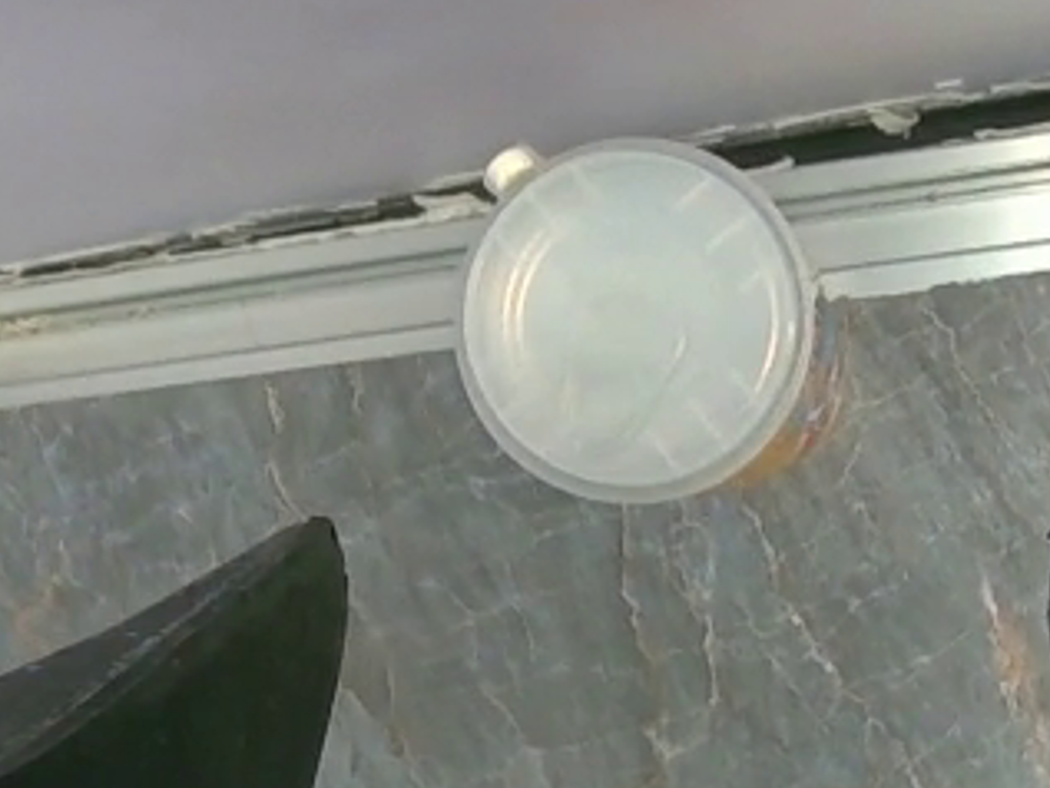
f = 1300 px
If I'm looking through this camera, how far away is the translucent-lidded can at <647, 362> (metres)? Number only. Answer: 0.231
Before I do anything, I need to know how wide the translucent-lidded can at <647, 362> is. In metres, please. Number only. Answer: 0.065
